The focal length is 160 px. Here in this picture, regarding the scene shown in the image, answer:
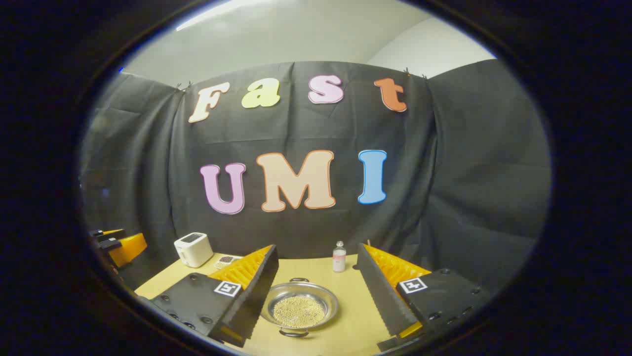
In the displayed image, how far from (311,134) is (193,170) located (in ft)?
2.104

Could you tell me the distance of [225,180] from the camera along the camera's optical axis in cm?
68.6

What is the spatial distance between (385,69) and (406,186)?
89.1 centimetres

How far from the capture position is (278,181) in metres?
0.747

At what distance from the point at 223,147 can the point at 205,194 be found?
0.941 feet

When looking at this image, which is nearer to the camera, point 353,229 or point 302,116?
point 302,116

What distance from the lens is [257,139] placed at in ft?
2.313

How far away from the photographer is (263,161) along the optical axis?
72.3 centimetres

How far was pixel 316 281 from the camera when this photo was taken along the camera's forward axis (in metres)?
0.583

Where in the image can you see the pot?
(299, 307)

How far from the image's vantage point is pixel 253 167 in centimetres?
71.8

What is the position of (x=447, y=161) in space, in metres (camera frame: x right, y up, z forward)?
(0.738, 0.127, 0.660)

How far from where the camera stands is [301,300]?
42.4cm

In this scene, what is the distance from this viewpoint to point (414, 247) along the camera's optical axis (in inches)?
31.87

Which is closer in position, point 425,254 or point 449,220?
point 449,220

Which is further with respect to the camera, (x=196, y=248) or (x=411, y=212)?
(x=411, y=212)

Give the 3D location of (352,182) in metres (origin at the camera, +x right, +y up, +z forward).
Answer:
(0.185, -0.002, 0.796)

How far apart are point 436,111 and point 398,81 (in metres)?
0.341
